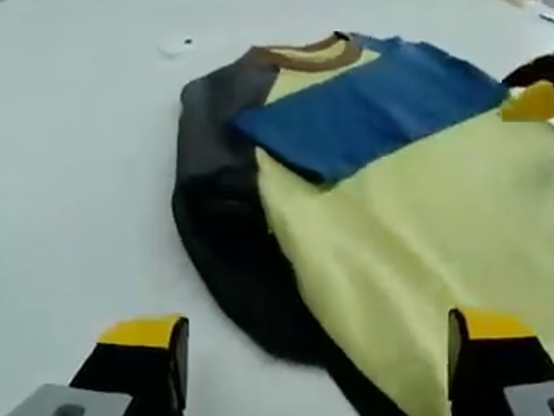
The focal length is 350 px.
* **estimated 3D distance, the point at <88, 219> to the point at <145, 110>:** 4.4 inches
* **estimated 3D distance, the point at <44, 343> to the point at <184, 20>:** 15.7 inches
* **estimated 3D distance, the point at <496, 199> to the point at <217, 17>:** 15.4 inches
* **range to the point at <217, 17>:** 15.8 inches
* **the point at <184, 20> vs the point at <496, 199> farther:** the point at <184, 20>
